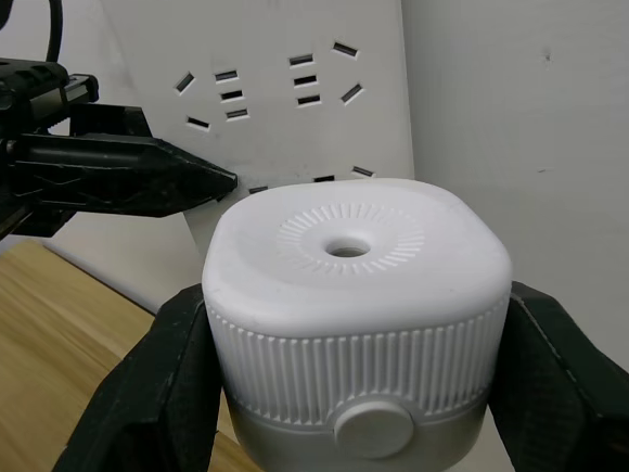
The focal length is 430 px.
Find the depth of the mosquito repellent heater at column 355, row 330. I need it in mm. -> 63 mm
Range to the spot at pixel column 552, row 73, in mm? -> 148 mm
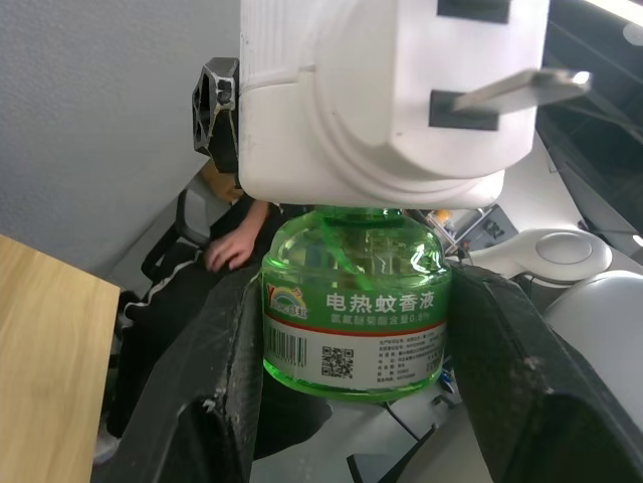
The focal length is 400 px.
Find the depth of the spot at pixel column 286, row 193. I need it in mm. -> 84 mm
Range to the spot at pixel column 424, row 374, in mm? -> 83 mm
